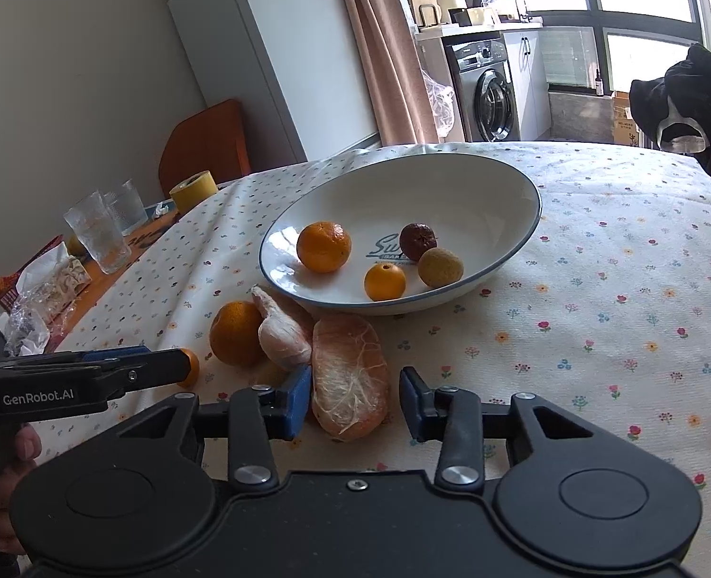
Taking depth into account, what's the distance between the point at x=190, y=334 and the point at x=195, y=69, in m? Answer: ~1.330 m
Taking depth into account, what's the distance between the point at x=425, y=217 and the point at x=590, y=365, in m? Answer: ~0.185 m
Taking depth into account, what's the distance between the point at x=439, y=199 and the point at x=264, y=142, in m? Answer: ~0.955 m
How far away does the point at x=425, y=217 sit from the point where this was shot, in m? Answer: ~0.292 m
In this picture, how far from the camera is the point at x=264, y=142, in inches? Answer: ~42.3 in
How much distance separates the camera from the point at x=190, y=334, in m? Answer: ~0.269 m
